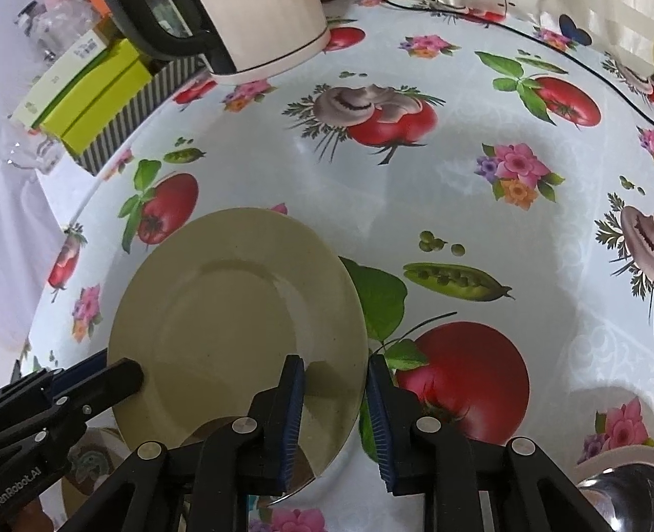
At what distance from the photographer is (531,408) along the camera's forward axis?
11.7 centimetres

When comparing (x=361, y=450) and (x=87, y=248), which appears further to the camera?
(x=87, y=248)

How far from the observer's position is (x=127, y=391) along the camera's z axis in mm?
132

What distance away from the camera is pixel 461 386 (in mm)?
131

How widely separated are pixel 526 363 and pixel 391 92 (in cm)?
21.3

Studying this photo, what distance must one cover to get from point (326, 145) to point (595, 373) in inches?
8.63

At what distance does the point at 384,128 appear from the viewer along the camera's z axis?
205mm

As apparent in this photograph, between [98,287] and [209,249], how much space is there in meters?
0.156

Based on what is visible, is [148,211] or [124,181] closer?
[148,211]

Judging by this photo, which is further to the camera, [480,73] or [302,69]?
[302,69]

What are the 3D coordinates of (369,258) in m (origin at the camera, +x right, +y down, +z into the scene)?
(0.023, -0.004, 0.169)

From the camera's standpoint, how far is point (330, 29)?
29.6 cm

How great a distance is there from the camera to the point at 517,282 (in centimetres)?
14.3

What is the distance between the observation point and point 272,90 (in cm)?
25.9

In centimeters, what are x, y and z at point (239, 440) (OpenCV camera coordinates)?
(-2.3, 4.4, 6.9)

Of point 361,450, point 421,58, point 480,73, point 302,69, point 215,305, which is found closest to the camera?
point 361,450

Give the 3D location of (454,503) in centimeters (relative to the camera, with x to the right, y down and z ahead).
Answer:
(2.6, 4.7, 4.6)

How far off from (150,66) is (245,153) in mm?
265

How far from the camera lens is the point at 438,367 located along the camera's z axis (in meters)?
0.138

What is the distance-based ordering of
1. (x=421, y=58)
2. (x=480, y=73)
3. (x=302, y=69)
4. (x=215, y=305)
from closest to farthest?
1. (x=215, y=305)
2. (x=480, y=73)
3. (x=421, y=58)
4. (x=302, y=69)

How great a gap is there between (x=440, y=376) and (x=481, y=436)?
0.037 m

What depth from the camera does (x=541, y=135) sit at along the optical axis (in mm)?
173

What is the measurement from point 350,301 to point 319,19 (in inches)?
11.81
